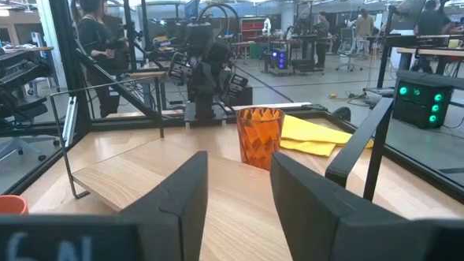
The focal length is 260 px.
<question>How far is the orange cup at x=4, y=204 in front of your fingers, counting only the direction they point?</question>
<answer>around 0.13 m</answer>
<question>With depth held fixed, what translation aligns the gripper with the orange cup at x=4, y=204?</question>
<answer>left: 0.23 m, down: 0.12 m</answer>
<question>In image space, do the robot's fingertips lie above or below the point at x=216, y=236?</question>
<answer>above</answer>
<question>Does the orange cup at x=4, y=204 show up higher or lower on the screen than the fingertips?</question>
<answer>lower</answer>
